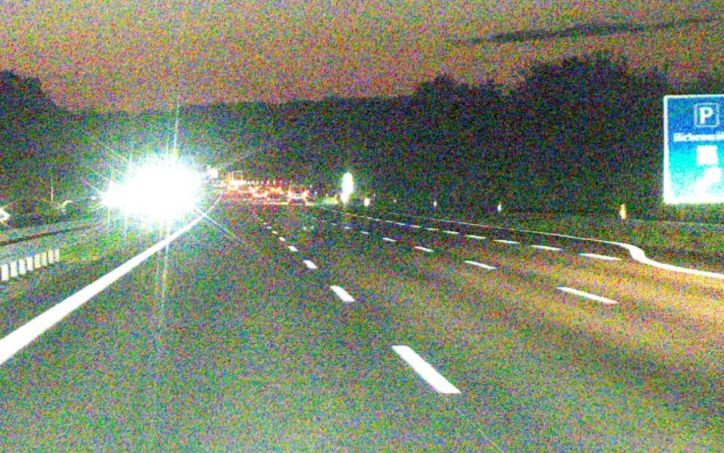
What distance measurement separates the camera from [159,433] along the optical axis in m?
17.3

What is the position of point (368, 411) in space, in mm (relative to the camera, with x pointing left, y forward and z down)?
(-43, 19017, 1277)

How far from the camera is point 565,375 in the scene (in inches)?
917

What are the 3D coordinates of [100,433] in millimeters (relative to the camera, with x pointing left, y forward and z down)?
(1645, 17163, 1297)

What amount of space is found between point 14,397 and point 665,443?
5.81 meters

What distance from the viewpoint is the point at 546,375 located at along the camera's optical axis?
23265mm

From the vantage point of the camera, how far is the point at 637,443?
55.7 feet

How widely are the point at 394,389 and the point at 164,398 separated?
2057 mm

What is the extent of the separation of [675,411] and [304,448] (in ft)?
12.6

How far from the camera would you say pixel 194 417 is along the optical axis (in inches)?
738

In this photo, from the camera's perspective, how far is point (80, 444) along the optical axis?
54.3 feet

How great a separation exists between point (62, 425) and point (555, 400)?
4.00 metres

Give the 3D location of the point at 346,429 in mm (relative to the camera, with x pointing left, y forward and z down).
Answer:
(103, 17933, 1321)

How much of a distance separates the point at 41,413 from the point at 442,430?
116 inches

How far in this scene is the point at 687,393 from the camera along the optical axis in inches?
831

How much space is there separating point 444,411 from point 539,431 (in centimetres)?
154

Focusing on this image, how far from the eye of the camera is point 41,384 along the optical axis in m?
21.4

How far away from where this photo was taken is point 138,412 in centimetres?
1879
